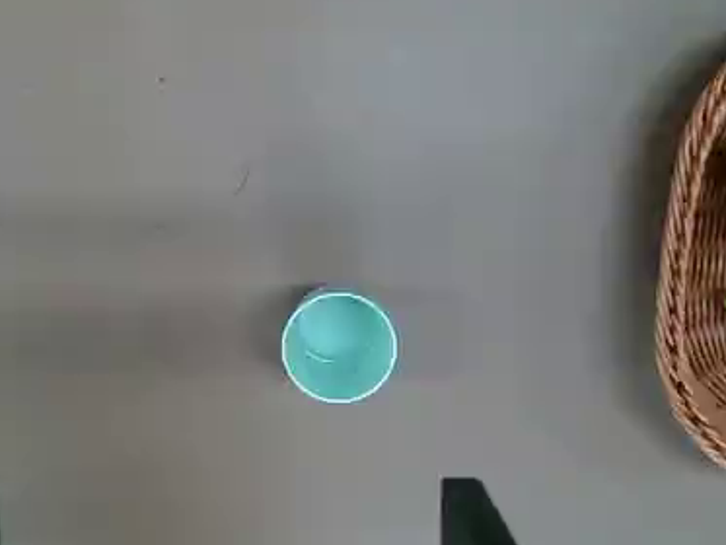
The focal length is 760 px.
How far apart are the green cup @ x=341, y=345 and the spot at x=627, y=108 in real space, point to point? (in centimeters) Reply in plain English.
Somewhere around 28.0 cm.
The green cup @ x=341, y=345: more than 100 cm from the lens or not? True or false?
false
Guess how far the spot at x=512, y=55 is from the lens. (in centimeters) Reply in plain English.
Estimated at 57.3 cm.
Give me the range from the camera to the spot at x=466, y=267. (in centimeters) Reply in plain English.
Estimated at 59.9 cm.
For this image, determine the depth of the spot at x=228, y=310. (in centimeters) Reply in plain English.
Somewhere near 58.7 cm.
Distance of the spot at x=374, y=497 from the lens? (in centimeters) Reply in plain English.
Depth: 62.5 cm.
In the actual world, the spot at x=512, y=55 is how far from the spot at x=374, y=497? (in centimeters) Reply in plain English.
36.3 cm or so.
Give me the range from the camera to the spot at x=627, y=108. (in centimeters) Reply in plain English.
Estimated at 58.8 cm.
